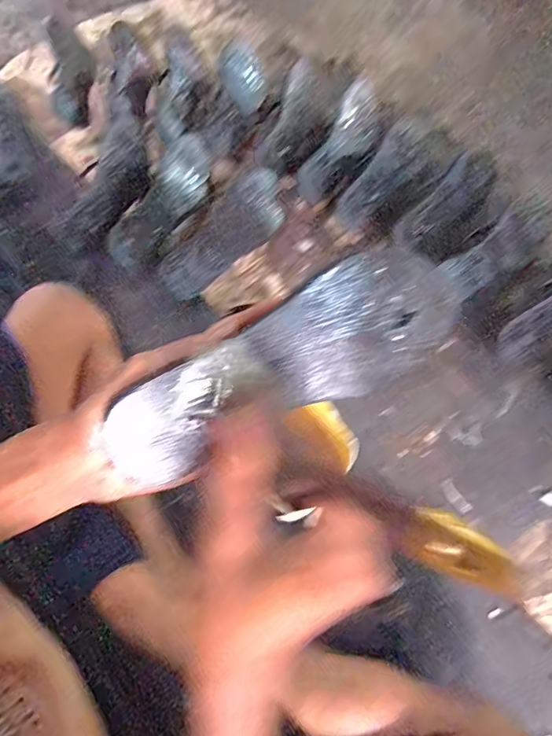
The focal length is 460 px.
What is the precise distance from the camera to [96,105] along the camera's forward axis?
840mm

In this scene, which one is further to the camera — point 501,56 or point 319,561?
point 501,56

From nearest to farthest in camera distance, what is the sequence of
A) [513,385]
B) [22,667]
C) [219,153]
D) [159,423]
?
[159,423]
[22,667]
[513,385]
[219,153]

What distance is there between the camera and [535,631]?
0.519 metres

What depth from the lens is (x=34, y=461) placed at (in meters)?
0.285

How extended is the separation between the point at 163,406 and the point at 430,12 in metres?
1.131

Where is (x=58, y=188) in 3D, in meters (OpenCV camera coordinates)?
(-0.355, -0.293, 0.757)

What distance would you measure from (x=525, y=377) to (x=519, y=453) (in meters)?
0.108

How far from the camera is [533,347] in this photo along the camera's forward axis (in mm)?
650

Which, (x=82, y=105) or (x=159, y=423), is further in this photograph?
(x=82, y=105)

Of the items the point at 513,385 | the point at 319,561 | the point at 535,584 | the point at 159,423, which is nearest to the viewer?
the point at 319,561

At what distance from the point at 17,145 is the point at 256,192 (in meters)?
0.422

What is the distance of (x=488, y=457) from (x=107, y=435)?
509 millimetres

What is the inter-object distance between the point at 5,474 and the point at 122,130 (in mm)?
665

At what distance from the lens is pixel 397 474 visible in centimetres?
59.0

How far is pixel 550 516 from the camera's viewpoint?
0.573m

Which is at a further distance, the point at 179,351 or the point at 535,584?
the point at 535,584

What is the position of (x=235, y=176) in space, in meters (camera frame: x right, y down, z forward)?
(-0.067, -0.319, 0.771)

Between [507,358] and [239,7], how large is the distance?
0.887m

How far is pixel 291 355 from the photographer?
11.53 inches

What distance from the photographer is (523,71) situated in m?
0.914

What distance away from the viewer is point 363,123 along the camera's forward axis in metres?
0.772

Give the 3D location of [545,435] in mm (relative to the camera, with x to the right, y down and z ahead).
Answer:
(354, 88, 610)
